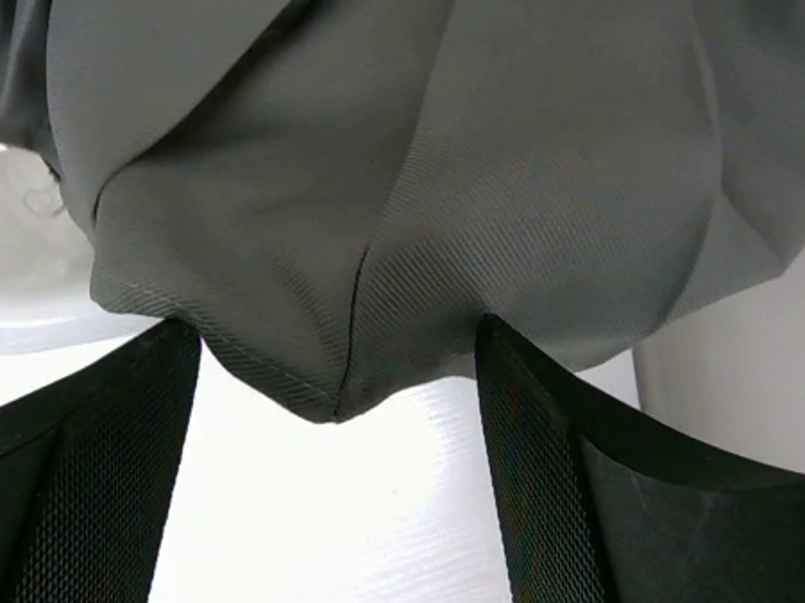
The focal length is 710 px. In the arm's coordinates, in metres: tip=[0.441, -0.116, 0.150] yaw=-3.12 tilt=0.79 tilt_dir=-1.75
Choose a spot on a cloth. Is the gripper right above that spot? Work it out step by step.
Cloth: pixel (365, 83)
Spot straight below the gripper: (335, 328)
Offset right in the picture: about 0.015 m
Offset up in the picture: about 0.058 m
Picture right, in the arm's axes = (cos(yaw), sin(yaw)) = (cos(-3.12), sin(-3.12)) = (-1.000, -0.022)
Picture up, in the arm's axes = (-sin(yaw), cos(yaw)) = (0.022, -1.000)
Move = offset right * picture right + offset up * picture up = 0.015 * (-1.000, -0.022) + 0.058 * (0.022, -1.000) = (-0.014, -0.058) m
Target = tip + move = (0.441, -0.116) + (-0.014, -0.058) = (0.427, -0.174) m
Distance to move = sqrt((-0.014)^2 + (-0.058)^2) = 0.060 m
Lined up (within 0.02 m)? 0.060 >= 0.02, so no
